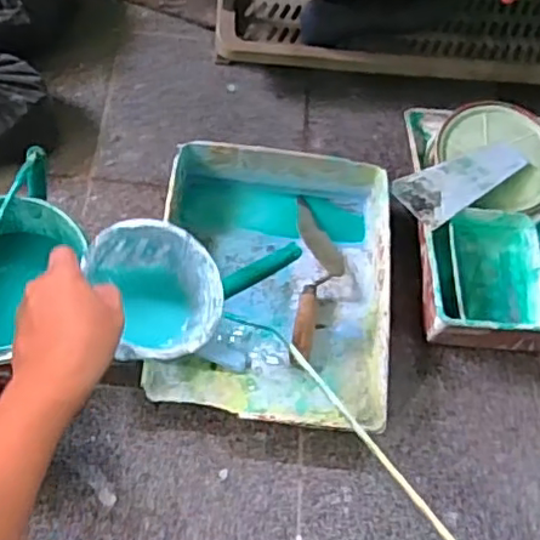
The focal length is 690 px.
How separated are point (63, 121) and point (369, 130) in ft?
1.493

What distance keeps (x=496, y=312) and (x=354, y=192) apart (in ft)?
0.805

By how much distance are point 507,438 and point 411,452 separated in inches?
4.72

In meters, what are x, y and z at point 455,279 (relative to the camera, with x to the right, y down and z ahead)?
(0.227, 0.013, 0.876)

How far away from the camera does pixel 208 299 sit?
0.613 metres

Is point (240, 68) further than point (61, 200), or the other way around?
point (240, 68)

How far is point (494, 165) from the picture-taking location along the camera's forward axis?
3.144ft

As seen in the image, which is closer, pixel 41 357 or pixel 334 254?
pixel 41 357

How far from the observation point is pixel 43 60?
3.317ft

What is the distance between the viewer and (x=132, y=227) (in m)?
0.592

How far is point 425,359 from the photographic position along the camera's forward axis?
2.885ft

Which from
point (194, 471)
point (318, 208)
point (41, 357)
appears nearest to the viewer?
point (41, 357)

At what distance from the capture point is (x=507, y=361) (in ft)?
2.935

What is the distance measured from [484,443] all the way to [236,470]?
29.9 cm

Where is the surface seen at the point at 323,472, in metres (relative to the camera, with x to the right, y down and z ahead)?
(0.060, 0.232, 0.789)

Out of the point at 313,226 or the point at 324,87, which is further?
the point at 324,87

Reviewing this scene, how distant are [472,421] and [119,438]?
1.382ft

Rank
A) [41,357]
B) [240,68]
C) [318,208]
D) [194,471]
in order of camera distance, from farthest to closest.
[240,68] → [318,208] → [194,471] → [41,357]

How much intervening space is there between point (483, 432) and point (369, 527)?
18.7 centimetres

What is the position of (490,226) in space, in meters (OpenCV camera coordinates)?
(0.288, -0.057, 0.941)

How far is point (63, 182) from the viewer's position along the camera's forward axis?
938mm

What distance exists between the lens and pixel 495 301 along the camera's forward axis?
910 millimetres

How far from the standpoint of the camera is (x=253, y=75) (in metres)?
1.074
